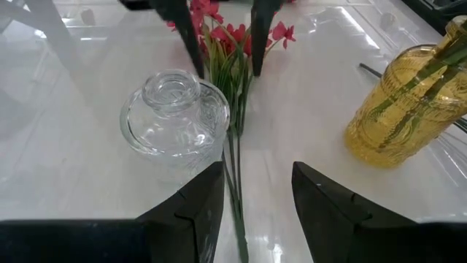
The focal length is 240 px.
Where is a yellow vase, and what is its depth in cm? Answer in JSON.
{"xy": [416, 101], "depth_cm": 17.6}
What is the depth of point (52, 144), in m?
0.220
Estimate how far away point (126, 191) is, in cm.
19.9
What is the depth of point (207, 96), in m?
0.160
